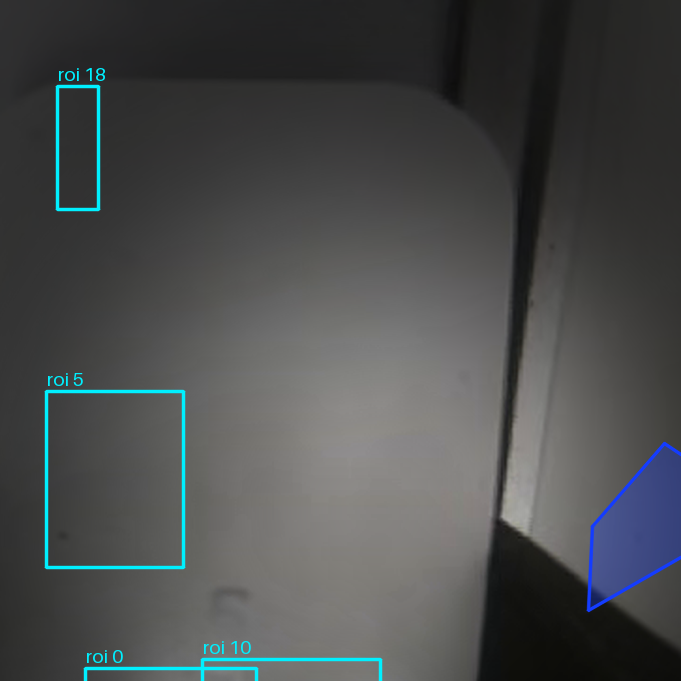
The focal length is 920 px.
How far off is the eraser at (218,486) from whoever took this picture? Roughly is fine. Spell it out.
ten centimetres

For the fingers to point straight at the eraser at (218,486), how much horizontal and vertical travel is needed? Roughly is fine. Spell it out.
right zero centimetres, up two centimetres

